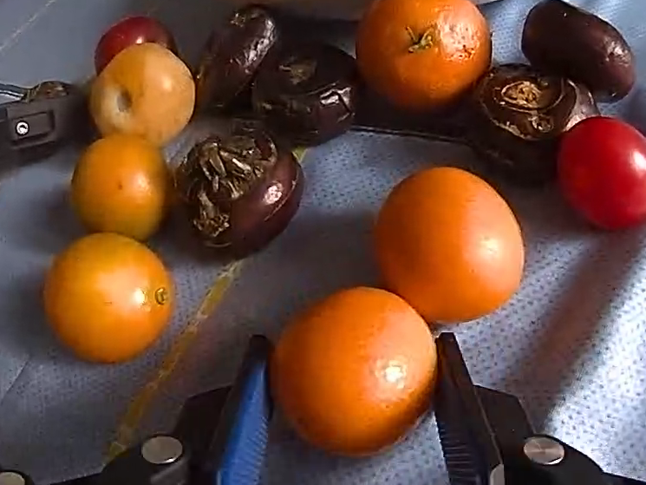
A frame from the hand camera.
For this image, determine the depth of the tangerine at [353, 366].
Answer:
10.3cm.
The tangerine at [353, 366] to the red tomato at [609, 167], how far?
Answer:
8.5cm.
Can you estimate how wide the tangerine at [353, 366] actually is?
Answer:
3.6cm.
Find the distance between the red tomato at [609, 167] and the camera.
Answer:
13.0cm.
